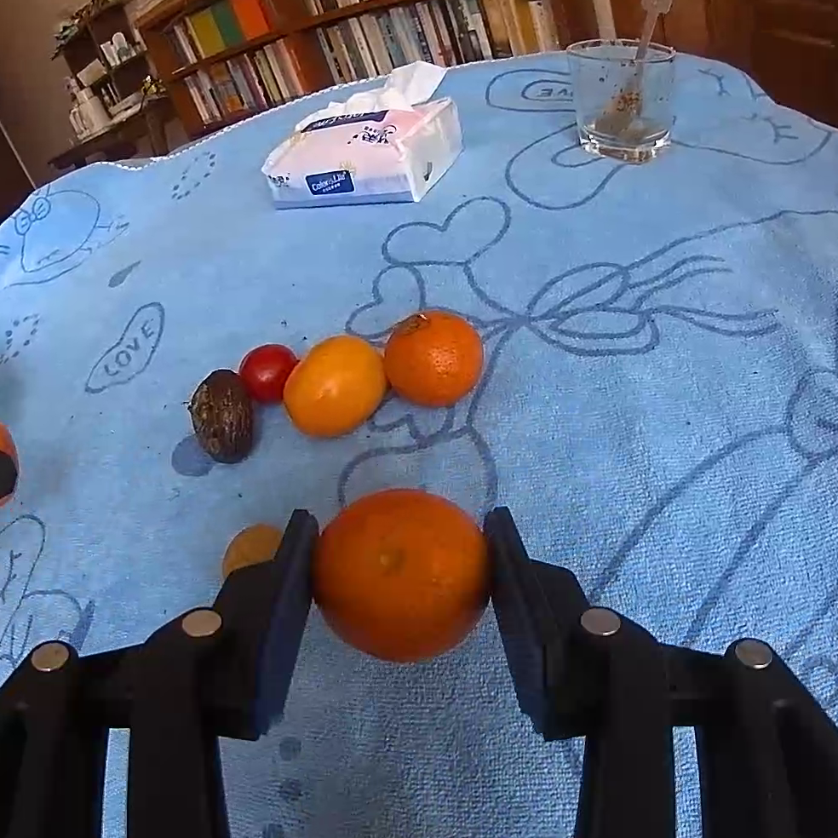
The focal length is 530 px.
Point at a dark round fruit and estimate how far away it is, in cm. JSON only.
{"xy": [223, 413], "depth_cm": 20.5}
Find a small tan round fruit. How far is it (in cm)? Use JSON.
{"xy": [256, 543], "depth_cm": 16.5}
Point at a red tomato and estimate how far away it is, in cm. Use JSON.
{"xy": [266, 367], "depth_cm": 22.7}
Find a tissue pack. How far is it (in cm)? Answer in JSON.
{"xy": [388, 155], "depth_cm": 30.6}
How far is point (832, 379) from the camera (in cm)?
15.0
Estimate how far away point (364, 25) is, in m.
1.21
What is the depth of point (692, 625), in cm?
12.4
